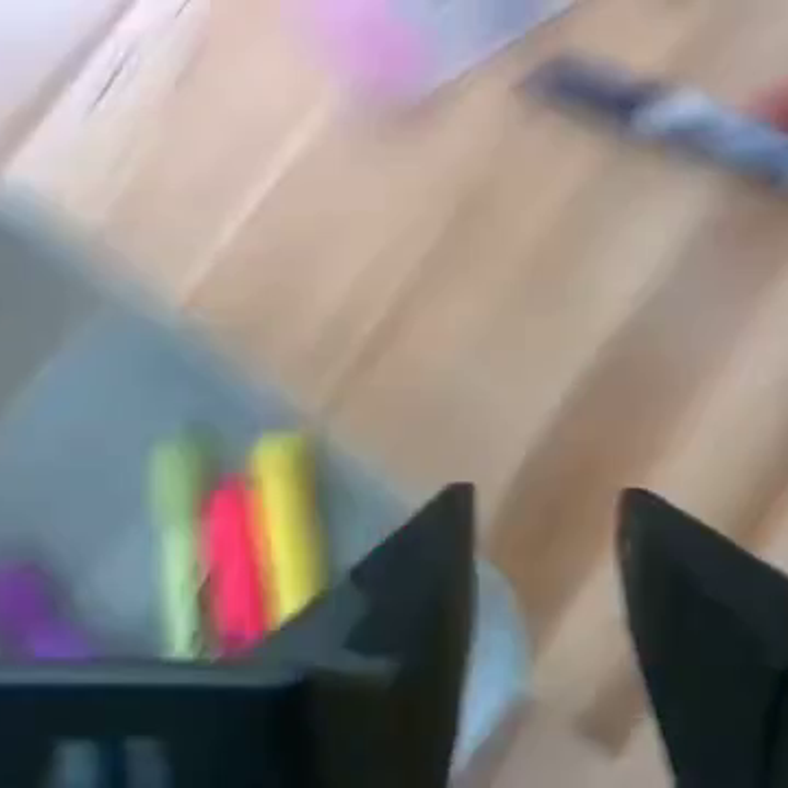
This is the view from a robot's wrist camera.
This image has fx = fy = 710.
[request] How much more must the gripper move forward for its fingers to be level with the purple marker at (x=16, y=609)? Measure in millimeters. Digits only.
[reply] 96
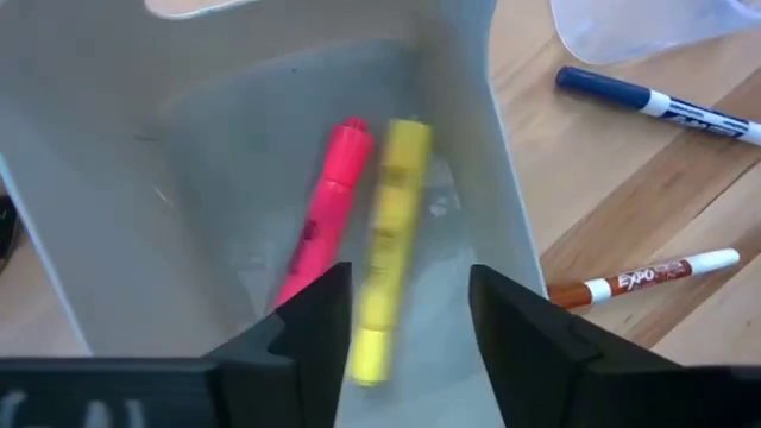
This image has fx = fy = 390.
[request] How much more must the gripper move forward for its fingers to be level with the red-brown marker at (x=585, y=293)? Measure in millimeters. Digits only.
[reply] 75
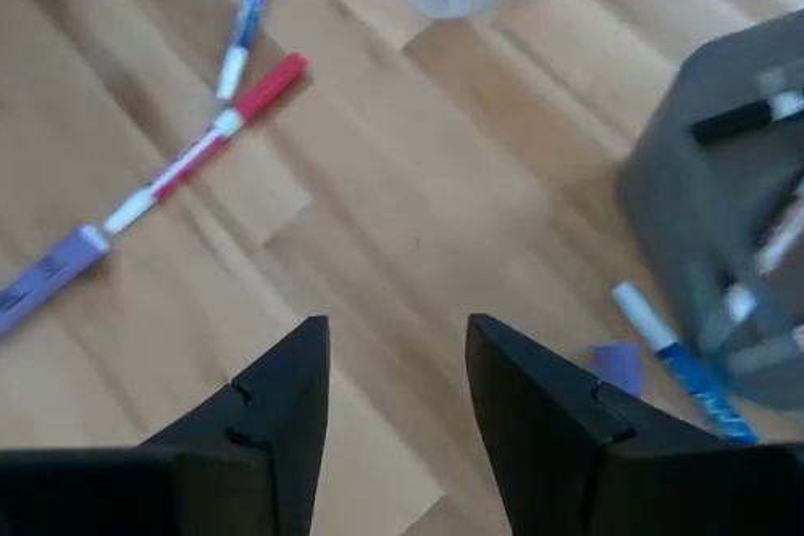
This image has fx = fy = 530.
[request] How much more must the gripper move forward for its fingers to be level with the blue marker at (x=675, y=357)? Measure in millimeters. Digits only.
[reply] 96
